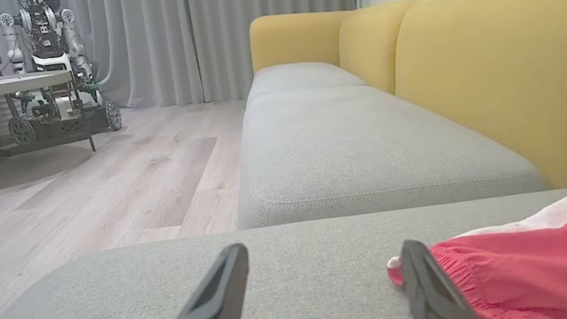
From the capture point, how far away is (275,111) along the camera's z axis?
117.6 centimetres

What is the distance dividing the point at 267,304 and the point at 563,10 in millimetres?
745

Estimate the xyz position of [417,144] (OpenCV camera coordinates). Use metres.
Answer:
(0.263, -0.030, 0.760)

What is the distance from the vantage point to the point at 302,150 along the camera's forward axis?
796mm

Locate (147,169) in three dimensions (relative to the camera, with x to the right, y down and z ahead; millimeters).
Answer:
(-665, 55, 1981)

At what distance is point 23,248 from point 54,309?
1.15m

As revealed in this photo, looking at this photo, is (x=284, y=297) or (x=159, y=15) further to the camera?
(x=159, y=15)

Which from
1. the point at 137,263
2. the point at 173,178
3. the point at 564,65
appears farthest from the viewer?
the point at 173,178

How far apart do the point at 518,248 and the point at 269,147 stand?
0.63 m

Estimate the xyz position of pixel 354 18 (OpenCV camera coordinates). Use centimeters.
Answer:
(41.9, -83.2, 236.2)

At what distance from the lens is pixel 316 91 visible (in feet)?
4.73

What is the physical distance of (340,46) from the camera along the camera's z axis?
2695 millimetres

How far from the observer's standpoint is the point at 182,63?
3835 millimetres

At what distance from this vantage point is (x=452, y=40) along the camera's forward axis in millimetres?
1101

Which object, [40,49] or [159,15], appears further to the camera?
[159,15]

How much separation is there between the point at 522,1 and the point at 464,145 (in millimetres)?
344

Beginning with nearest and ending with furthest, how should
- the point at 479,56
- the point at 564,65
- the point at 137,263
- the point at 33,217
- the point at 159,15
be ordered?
1. the point at 137,263
2. the point at 564,65
3. the point at 479,56
4. the point at 33,217
5. the point at 159,15

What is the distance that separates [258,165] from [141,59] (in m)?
3.40

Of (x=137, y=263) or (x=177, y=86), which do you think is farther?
(x=177, y=86)

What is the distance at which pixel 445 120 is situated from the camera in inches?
38.46

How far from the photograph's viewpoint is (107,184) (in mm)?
1831

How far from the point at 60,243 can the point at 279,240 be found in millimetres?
1164

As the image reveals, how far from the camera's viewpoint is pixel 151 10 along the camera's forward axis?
3687 mm
